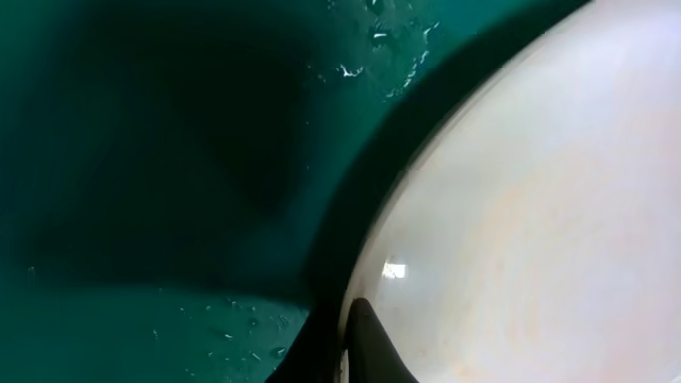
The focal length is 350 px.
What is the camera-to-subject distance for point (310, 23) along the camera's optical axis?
0.07 m

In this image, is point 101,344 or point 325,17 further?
point 101,344

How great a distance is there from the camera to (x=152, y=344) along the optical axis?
0.10 metres

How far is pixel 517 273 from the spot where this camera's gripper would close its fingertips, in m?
0.05

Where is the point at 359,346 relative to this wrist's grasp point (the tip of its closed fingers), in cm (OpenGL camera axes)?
(0.4, 0.4, 2.8)

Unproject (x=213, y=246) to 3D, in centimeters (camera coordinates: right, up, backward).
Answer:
(-3.3, -1.4, -8.9)

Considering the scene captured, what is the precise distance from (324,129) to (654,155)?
0.09 metres

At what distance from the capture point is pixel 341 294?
9.6 cm

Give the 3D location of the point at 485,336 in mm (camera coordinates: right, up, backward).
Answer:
(44, -44, -105)

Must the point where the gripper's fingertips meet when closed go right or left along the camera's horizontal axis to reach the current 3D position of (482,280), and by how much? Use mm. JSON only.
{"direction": "right", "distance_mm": 41}

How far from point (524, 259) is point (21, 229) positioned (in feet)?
0.42

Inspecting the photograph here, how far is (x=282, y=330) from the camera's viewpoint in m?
0.10

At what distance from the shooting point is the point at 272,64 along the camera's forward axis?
76mm

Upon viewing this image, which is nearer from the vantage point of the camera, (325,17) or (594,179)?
(325,17)

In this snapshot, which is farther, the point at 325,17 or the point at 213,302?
the point at 213,302

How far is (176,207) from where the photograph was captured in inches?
3.30

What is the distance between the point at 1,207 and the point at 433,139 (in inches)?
3.96

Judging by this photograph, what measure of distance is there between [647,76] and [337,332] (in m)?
0.10

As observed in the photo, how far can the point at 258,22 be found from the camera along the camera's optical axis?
0.07 metres

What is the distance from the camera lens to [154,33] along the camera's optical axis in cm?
7.0

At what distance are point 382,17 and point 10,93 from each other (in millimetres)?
78

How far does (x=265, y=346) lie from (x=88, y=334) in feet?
0.15

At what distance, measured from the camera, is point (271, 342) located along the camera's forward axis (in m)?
0.10

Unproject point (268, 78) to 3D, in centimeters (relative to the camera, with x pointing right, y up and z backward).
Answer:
(-1.6, 2.5, -7.6)
